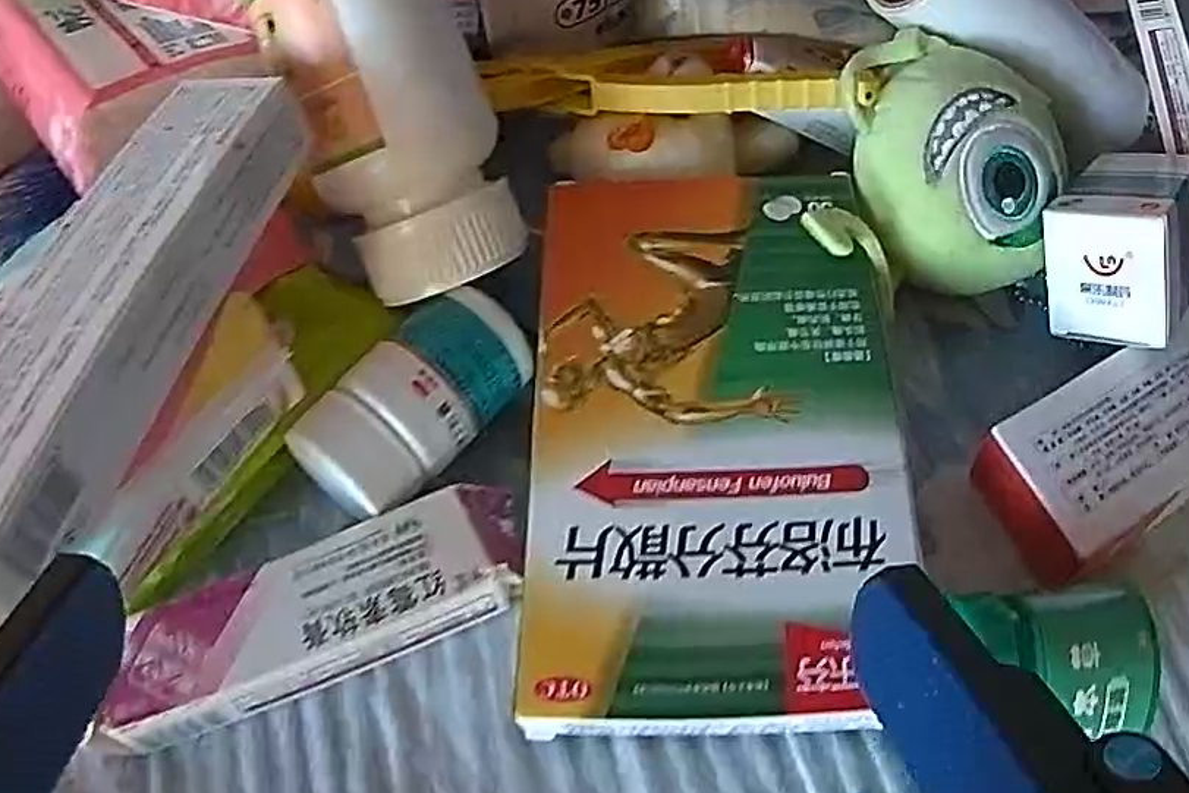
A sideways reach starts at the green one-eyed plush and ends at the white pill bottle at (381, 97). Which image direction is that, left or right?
left

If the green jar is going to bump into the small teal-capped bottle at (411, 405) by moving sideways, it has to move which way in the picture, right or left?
left

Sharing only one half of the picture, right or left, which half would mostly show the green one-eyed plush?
right

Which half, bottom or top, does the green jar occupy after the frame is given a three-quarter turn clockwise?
top

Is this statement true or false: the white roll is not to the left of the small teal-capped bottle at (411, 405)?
true

